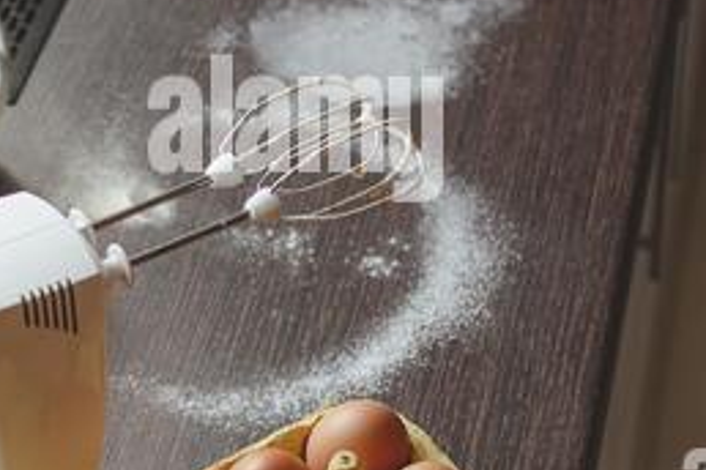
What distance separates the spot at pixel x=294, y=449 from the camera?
1.311 meters

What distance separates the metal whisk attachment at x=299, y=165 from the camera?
1.514 meters

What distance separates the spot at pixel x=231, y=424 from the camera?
1.380 meters

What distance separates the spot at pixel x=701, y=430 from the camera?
2.012 meters

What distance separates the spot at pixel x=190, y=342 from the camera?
1.418 meters

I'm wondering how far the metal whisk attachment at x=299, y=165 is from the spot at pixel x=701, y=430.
0.591 meters

